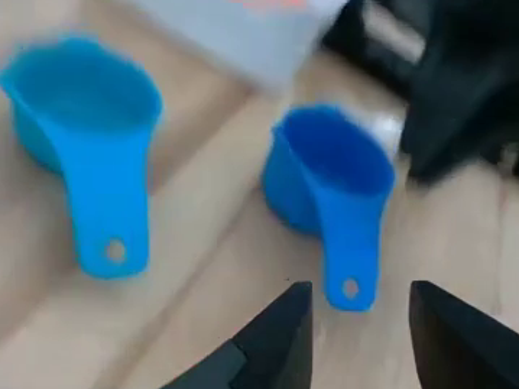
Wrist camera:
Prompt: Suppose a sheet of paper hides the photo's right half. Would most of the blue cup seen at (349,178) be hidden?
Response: yes

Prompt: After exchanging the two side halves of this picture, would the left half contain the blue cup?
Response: yes

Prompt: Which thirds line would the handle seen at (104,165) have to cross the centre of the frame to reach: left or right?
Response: right

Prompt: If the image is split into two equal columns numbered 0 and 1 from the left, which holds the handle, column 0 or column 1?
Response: column 0

